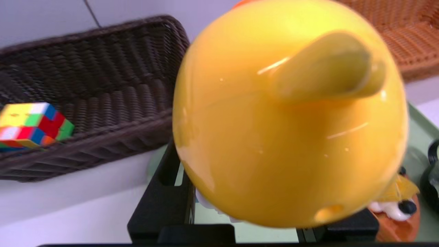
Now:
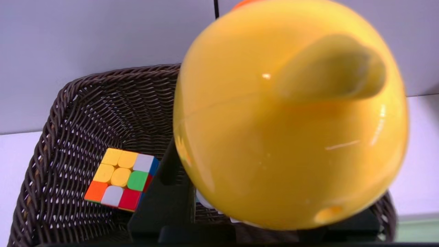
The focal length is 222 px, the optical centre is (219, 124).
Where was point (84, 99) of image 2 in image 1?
out of view
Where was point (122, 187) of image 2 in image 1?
[19, 126]
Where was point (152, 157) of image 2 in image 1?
[47, 104]
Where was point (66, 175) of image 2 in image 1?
out of view
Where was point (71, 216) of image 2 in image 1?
out of view
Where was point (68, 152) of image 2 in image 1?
out of view
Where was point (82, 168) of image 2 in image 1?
out of view
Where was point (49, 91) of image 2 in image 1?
out of view
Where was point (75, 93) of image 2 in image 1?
out of view
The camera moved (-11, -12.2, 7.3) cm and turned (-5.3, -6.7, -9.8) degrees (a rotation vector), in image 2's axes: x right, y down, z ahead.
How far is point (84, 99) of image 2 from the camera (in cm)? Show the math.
Same point in image 1: out of view, so can't triangulate
Estimated depth ≈ 25.0 cm
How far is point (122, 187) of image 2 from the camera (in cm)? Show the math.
Same point in image 1: (19, 126)
Lens distortion: small
With the camera's turn undone = (19, 126) rotated by (5.3, 6.7, 9.8) degrees = (64, 77)
Shift in y = 77 - 187 = -110 px
Pixels from centre = 77 - 124 = -47 px
Depth = (focal length × move down - pixels from centre × move ahead) / shift = (222 × (-12.2) - (-47) × 7.3) / (-110) = (-2708.4 - (-343.1)) / (-110) = -2365.3 / (-110) = 21.5 cm
